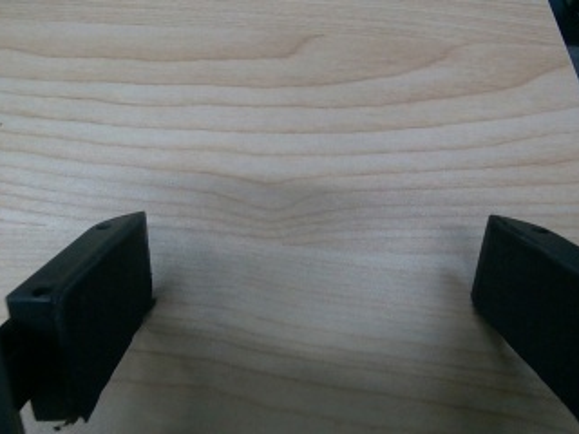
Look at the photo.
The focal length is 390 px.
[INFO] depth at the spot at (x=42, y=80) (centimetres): 13.2
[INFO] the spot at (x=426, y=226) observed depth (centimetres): 11.1
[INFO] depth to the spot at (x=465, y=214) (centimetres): 11.3
